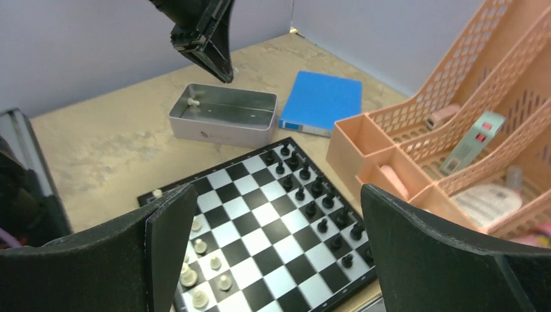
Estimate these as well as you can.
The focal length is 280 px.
| tool tip to the board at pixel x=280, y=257 | 26 centimetres |
| TCP to the teal box at pixel x=485, y=129 along tool axis | 22 centimetres |
| end effector lateral offset to the white pawn at pixel x=188, y=274 | Left: 11 centimetres |
| the teal box at pixel x=485, y=129 lateral position vs fingertips | Right: 31 centimetres |
